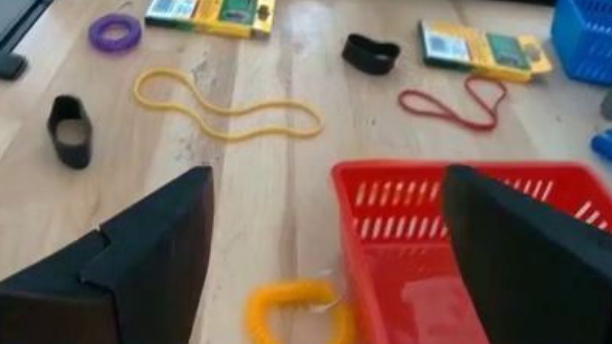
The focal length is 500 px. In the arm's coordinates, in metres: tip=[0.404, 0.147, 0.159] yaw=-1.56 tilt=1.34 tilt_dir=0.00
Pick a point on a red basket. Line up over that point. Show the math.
Red basket: at (419, 292)
Going straight down, the gripper lands: below the image
Error right in the image ≈ 0.076 m
Error up in the image ≈ 0.087 m
Image right, in the arm's axes = (cos(yaw), sin(yaw)) = (cos(-1.56), sin(-1.56)) = (0.011, -1.000)
Image up, in the arm's axes = (-sin(yaw), cos(yaw)) = (1.000, 0.011)
Move = error right · image right + error up · image up = 0.076 · (0.011, -1.000) + 0.087 · (1.000, 0.011) = (0.088, -0.075) m
New position = tip + move = (0.404, 0.147) + (0.088, -0.075) = (0.492, 0.072) m
Length of the move = √(0.088² + (-0.075)²) = 0.116 m
Lined up before moving (within 0.02 m)? 0.116 ≥ 0.02, so no
